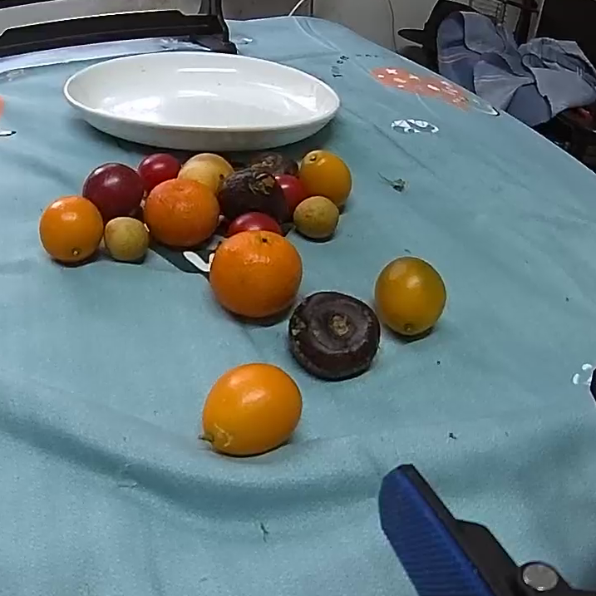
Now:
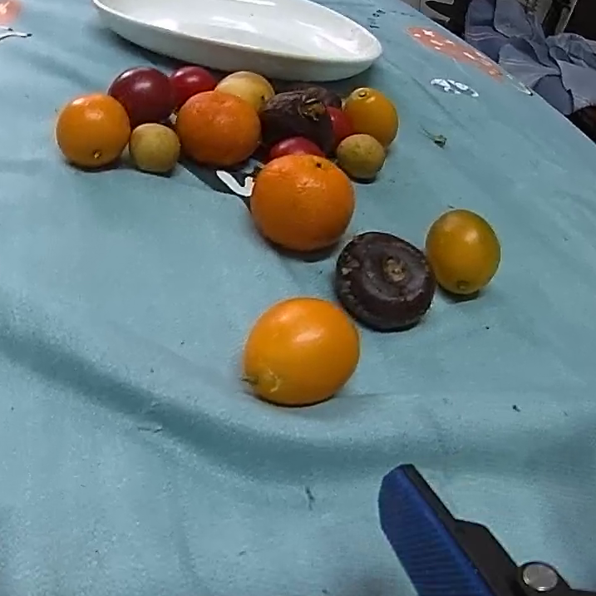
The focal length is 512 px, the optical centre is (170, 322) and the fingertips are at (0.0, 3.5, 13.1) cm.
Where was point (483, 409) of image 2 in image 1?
[420, 441]
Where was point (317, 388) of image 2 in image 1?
[263, 440]
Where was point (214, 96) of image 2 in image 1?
[175, 184]
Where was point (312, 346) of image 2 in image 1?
[256, 405]
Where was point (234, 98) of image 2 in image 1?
[194, 183]
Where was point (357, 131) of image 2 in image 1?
[312, 194]
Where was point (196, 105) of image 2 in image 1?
[159, 196]
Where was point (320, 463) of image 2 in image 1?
[270, 502]
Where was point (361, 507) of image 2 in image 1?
[309, 537]
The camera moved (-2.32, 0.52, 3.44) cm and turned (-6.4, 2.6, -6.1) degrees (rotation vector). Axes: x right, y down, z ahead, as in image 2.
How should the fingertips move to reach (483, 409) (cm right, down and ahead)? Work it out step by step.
Match in image 1: (420, 441)
Lens distortion: too large to triangulate
Depth by eye ~ 14.5 cm
Right of the camera ~ 10.4 cm
Down from the camera ~ 2.9 cm
Offset = (right, down, depth) - fingertips = (10.4, 2.9, 14.5) - (0.0, 3.5, 13.1) = (10.4, -0.6, 1.4) cm
Between the fingers? no
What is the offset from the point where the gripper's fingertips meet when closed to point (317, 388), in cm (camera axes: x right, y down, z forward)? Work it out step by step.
Match in image 1: (263, 440)
Lens distortion: small
Corrected for the turn = (263, 440) rotated by (6.4, -2.6, 6.1) degrees = (228, 388)
Shift in x = 228 - 317 = -89 px
Pixels from centre = 228 - 170 = 58 px
Depth = (focal length * move right - pixels from centre * move ahead) / shift = (512 * (-2.32) - 58 * 3.44) / (-89) = (-1187.84 - 199.52) / (-89) = -1387.36 / (-89) = 15.6 cm
Right of the camera ~ 4.6 cm
Down from the camera ~ 2.1 cm
Offset = (right, down, depth) - fingertips = (4.6, 2.1, 15.6) - (0.0, 3.5, 13.1) = (4.6, -1.4, 2.5) cm
Between the fingers? no
